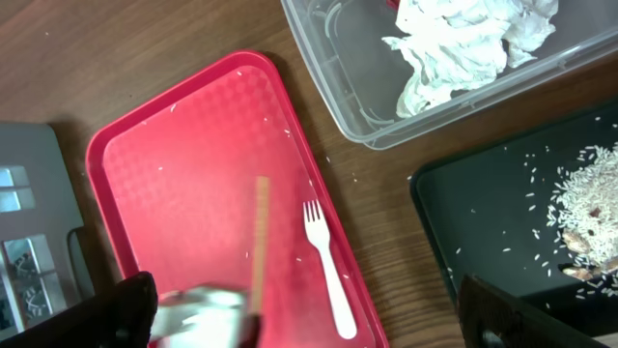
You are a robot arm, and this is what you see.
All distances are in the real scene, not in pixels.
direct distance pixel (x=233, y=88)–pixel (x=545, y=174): 349 mm
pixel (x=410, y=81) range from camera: 311 mm
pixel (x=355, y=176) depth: 351 mm
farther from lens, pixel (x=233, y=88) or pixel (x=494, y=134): Pixel (x=233, y=88)
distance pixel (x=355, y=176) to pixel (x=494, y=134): 146 mm
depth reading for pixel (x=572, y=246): 297 mm
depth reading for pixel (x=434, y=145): 330 mm
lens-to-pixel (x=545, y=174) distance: 303 mm
